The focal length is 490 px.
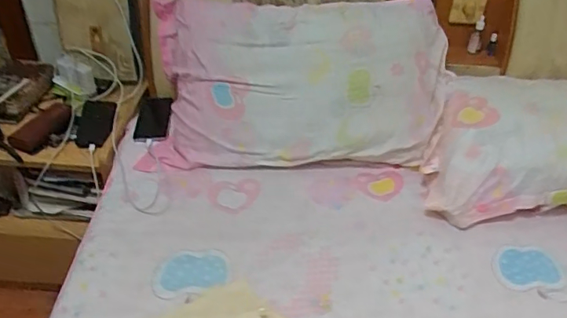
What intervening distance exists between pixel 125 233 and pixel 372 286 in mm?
464

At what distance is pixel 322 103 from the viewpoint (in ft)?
3.483

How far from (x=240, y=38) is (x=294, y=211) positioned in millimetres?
415

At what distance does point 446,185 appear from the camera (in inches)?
38.97

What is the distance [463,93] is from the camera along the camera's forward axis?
1.113 m

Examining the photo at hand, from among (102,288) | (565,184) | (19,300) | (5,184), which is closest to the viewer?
(102,288)

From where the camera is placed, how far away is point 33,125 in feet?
4.152

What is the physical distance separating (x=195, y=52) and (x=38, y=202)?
1.887ft

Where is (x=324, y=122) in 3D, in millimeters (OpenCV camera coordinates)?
(90, -78, 1064)

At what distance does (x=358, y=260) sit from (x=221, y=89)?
46.7 cm

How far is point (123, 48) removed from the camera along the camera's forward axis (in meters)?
1.364

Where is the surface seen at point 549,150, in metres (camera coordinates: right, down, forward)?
(0.532, -0.017, 0.963)

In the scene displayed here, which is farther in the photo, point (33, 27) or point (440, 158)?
point (33, 27)

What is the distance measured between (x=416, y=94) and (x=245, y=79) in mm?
370

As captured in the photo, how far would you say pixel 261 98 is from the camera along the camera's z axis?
107.2cm

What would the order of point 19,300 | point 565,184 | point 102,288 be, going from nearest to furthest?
point 102,288, point 565,184, point 19,300

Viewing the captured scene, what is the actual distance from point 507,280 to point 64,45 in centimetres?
120.5

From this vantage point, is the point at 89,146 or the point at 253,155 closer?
the point at 253,155

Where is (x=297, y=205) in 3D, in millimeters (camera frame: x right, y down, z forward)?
(29, 96, 1022)

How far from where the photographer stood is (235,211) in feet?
3.274

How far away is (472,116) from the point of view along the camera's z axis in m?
1.031

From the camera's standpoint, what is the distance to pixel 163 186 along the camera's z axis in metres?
1.040
